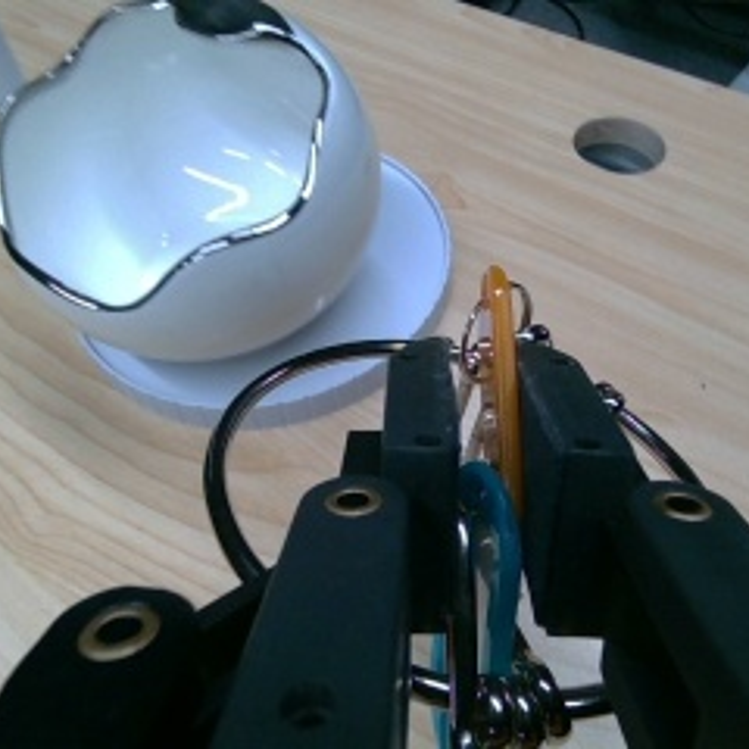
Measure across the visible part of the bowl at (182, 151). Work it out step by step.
Actual size ~ 12.1 cm
Edge pixels: (52, 306), (332, 57)
Apparent size = sqrt((332 - 52)**2 + (306 - 57)**2) = 375 px
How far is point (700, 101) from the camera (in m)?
0.390
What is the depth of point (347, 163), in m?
0.217
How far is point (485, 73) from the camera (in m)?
0.406
